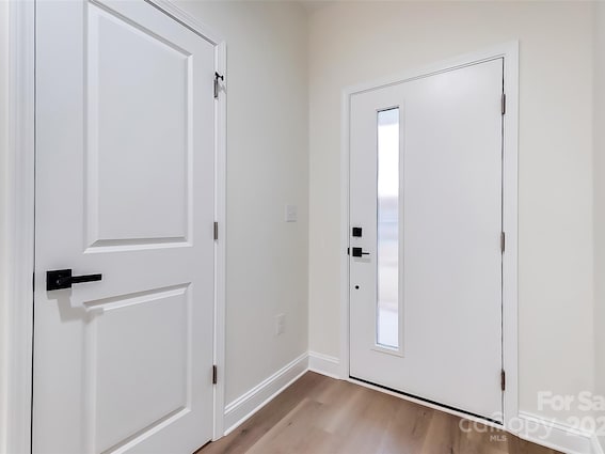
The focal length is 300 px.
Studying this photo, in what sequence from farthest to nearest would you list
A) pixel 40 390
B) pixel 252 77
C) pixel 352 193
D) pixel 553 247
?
pixel 352 193
pixel 252 77
pixel 553 247
pixel 40 390

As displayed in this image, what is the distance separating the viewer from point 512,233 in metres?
1.67

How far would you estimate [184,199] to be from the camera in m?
1.50

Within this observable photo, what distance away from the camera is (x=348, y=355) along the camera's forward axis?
89.0 inches

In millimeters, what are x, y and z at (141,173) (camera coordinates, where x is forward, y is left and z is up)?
(1321, 701, 233)

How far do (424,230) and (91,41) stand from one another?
1920mm

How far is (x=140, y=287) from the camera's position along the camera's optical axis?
1327mm

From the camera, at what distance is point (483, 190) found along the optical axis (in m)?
1.75

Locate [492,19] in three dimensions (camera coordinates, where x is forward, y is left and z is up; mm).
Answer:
(1729, -1100, 1199)

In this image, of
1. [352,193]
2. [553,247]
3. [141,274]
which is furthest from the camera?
[352,193]

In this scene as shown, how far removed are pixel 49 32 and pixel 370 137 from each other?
69.2 inches

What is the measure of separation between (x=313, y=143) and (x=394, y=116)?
66 cm

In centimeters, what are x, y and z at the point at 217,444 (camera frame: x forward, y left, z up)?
(160, 45, -115)

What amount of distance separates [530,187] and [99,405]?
2286mm

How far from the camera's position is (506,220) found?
1684mm

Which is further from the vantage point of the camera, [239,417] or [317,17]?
[317,17]

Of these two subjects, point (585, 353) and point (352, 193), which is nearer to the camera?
point (585, 353)

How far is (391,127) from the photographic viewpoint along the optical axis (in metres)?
2.09

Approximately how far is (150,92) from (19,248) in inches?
31.5

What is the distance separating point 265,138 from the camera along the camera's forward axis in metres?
1.99

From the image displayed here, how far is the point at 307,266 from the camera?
2.45 metres

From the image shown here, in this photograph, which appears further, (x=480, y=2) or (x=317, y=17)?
(x=317, y=17)

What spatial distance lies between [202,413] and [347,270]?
127cm
